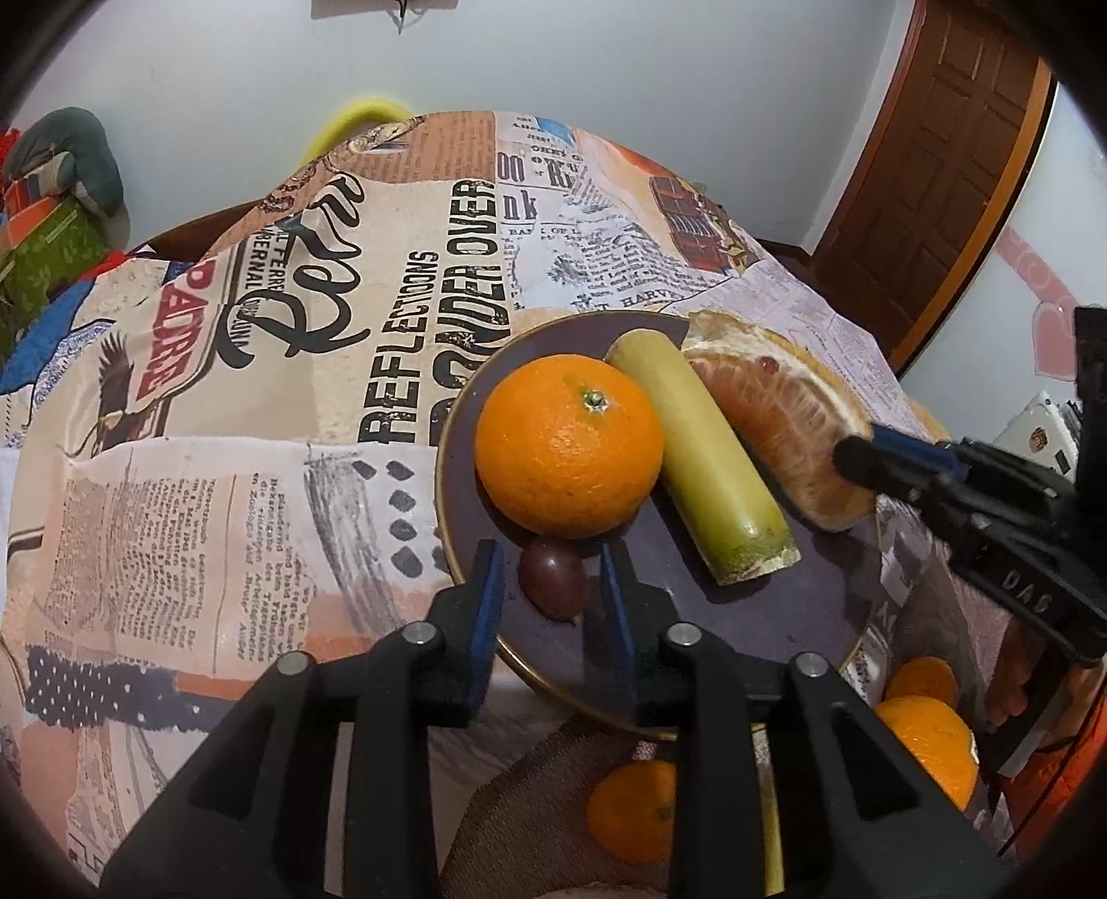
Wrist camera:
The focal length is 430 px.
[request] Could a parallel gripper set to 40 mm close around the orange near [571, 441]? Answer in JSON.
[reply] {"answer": false}
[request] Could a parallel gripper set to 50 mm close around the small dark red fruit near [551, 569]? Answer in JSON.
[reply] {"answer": true}
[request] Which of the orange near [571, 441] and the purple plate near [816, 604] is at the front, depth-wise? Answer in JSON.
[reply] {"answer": "orange"}
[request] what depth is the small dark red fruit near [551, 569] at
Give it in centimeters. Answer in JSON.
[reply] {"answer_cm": 12.5}
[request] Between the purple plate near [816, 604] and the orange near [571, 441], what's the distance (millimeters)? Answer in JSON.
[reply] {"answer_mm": 124}
